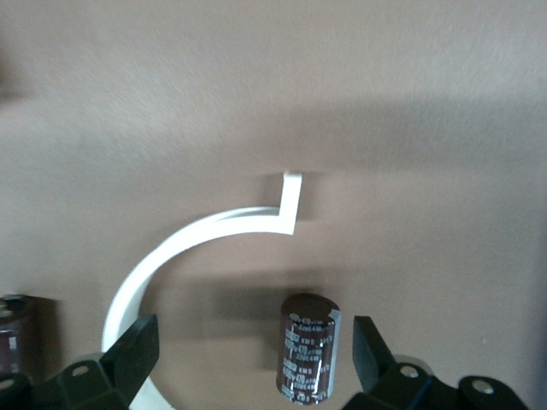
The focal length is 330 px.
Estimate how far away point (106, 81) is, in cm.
15.5
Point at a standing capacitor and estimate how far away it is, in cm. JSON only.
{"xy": [309, 354], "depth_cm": 15.5}
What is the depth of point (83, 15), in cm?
14.8
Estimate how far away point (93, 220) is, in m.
0.173
